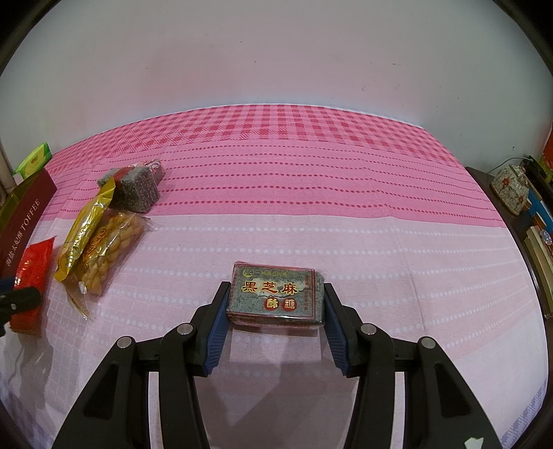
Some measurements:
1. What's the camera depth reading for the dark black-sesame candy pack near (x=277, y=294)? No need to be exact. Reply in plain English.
0.10m or so.
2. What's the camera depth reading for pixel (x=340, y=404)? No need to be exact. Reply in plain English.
0.08m or so.
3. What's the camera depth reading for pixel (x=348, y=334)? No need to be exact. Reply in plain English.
0.07m or so.
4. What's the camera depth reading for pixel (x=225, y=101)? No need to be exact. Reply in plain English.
0.35m or so.
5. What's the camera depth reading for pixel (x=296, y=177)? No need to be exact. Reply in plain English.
0.20m or so.
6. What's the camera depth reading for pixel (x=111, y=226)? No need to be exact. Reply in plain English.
0.13m or so.
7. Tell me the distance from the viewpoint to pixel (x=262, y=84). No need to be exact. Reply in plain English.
That's 0.33m.
